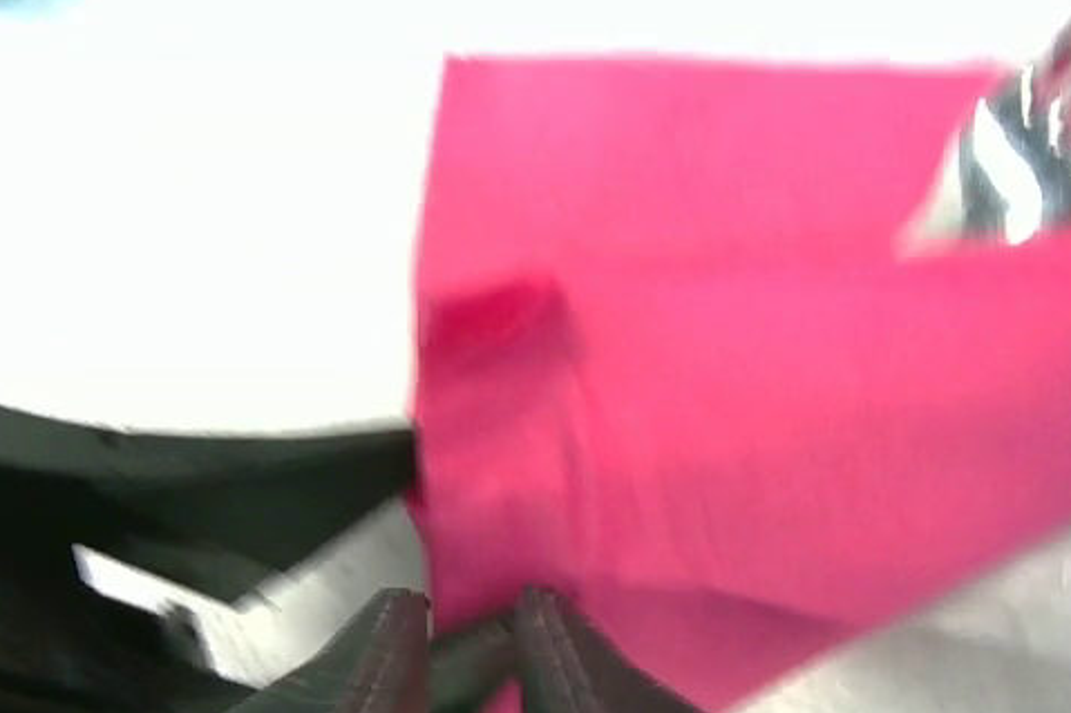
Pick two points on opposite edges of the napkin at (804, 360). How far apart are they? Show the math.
Actual span ≈ 11.6 cm
Edge pixels: (799, 664), (810, 69)
Span in the image = √((810 − 799)² + (664 − 69)²) = 595 px
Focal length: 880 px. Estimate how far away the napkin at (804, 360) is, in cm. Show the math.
Depth = focal length × actual span / span in the image = 880 × 11.6 / 595 = 17.2 cm
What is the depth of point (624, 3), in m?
0.187
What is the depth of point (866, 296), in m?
0.163
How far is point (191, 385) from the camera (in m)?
0.299
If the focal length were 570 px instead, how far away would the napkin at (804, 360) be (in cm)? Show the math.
Depth = focal length × actual span / span in the image = 570 × 11.6 / 595 = 11.1 cm
